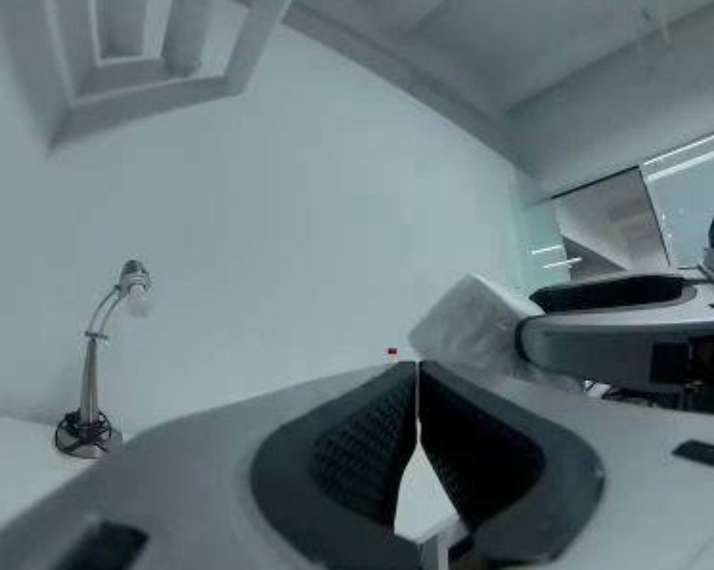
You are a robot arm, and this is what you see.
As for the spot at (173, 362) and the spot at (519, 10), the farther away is the spot at (519, 10).
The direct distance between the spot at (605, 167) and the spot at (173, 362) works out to 3.018 meters.
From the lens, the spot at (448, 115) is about 1.908 meters away.
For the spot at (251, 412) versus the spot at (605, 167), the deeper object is the spot at (605, 167).
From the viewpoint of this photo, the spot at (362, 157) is 1.189 meters away.
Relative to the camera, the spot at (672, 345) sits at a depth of 0.070 meters.
